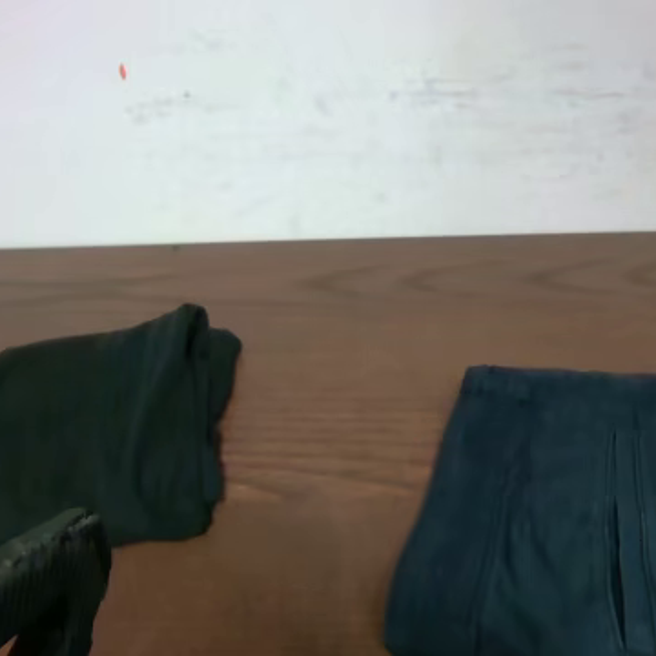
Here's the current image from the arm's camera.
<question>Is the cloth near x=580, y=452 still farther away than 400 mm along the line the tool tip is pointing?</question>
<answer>no</answer>
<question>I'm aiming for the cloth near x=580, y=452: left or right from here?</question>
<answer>right</answer>
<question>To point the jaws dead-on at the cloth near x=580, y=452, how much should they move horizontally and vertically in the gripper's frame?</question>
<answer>right: 108 mm, then down: 139 mm</answer>
